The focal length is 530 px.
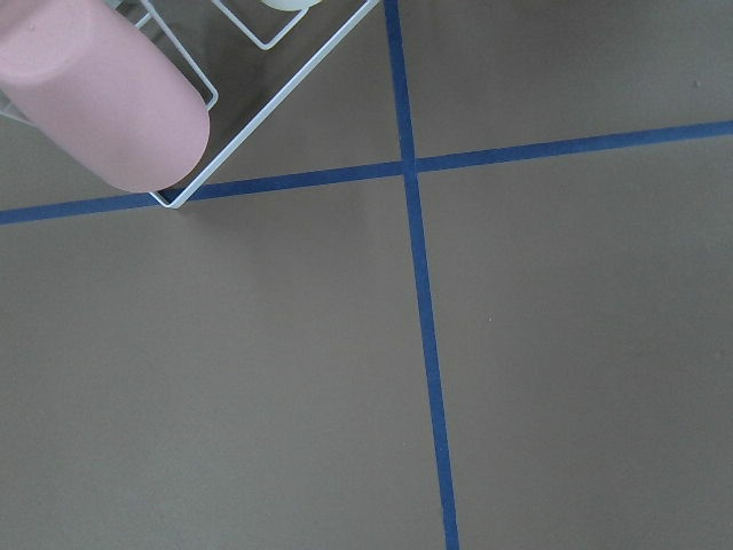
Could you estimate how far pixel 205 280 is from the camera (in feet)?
1.276

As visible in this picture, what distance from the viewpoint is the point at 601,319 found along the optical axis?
38.6 cm

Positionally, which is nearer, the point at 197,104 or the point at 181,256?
the point at 197,104

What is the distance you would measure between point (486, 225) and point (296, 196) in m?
0.138

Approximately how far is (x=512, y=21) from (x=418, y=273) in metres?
0.189

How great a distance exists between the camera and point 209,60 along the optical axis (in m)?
0.379

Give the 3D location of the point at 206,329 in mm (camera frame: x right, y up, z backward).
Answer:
(-118, -38, -391)

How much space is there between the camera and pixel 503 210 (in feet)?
1.255

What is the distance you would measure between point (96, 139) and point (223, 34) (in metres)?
0.152

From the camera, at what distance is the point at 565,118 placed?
1.240 feet

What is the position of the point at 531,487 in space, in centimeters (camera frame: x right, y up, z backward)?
(12.2, -15.5, -39.4)

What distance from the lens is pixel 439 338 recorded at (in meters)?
0.389

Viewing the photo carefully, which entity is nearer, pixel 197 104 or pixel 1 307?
pixel 197 104

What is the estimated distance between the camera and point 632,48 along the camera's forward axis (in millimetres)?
374

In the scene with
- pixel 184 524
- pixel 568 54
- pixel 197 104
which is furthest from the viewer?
pixel 184 524

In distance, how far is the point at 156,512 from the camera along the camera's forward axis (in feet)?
1.310

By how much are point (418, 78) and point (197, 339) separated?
0.247 m

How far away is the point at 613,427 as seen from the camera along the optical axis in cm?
39.0

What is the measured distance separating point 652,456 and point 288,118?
1.188 feet

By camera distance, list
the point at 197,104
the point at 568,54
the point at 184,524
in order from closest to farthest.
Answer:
the point at 197,104, the point at 568,54, the point at 184,524

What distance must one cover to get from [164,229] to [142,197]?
0.090 feet

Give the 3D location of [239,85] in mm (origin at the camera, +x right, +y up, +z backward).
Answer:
(-91, 138, -380)
